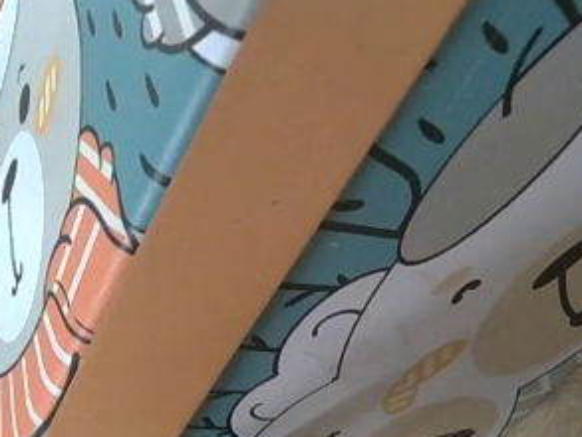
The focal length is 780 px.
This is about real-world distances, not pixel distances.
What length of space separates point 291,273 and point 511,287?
0.090ft

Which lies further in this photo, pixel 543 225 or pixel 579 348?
pixel 579 348

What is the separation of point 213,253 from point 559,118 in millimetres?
31

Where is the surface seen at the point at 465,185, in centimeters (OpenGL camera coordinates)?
(1.5, 0.3, -6.8)

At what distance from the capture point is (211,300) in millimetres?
63

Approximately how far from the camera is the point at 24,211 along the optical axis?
0.250 feet

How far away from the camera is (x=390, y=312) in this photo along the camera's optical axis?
0.250 feet

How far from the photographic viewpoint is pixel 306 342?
7.5 centimetres

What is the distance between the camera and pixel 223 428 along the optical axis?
81 mm

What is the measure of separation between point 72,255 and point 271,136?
0.068ft

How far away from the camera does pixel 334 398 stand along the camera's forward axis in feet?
0.278

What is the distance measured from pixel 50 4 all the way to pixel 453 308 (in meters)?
0.049

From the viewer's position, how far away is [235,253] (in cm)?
6.1

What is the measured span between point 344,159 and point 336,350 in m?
0.025

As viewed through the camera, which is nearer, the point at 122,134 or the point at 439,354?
the point at 122,134

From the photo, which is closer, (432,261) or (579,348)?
(432,261)

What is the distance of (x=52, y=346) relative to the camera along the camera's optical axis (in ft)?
0.218

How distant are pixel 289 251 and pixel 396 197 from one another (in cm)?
1.0

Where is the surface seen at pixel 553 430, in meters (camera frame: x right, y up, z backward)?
(0.037, -0.030, -0.105)

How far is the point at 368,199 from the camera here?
6.4 cm

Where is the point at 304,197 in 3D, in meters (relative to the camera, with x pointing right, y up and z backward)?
(0.001, 0.001, -0.060)
